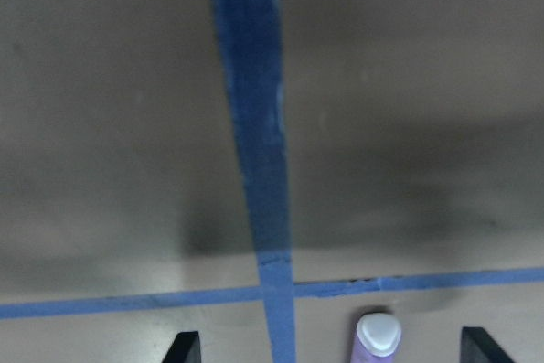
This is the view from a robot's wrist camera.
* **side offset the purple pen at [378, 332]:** Right by 0.016 m.
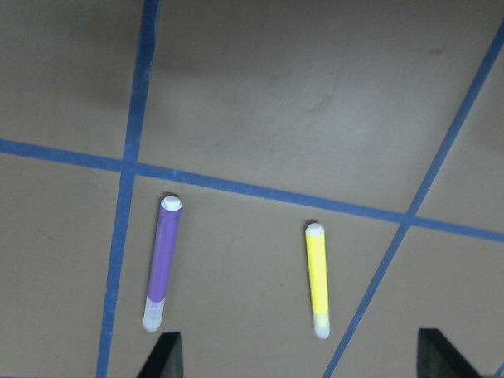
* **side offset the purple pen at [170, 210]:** Left by 0.086 m.
